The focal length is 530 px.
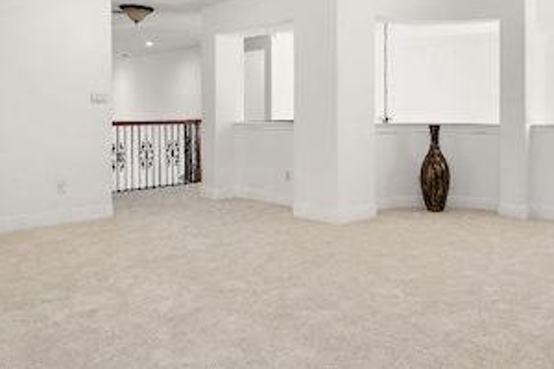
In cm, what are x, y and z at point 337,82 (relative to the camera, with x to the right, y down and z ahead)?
(64, -107, 535)

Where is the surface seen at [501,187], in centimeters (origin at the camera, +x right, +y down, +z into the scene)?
(254, 3, 570)

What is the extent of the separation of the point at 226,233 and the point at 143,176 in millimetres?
4212

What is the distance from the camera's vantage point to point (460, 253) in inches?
167

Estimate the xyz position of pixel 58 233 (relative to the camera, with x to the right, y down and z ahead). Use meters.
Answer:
(-2.06, 0.43, 5.59)

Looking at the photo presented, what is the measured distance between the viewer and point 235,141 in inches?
295

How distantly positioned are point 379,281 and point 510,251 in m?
1.37

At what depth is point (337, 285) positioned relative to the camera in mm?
3606

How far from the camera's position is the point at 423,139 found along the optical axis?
6288 millimetres

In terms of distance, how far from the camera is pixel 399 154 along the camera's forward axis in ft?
20.7

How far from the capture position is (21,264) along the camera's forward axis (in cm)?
448

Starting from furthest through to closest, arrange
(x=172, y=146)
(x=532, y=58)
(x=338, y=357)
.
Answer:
1. (x=172, y=146)
2. (x=532, y=58)
3. (x=338, y=357)

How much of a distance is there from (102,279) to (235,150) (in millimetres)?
3766

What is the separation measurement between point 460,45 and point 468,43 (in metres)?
0.15

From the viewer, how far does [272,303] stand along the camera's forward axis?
3.33 meters

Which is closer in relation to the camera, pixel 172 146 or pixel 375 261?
pixel 375 261

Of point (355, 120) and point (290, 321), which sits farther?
point (355, 120)

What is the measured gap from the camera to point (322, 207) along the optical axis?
18.6 feet

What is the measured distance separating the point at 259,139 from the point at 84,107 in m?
2.18

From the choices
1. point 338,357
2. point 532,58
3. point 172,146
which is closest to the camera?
point 338,357

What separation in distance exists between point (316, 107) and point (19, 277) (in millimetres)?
3041

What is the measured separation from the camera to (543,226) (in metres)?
5.13

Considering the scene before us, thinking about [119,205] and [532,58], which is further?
[119,205]
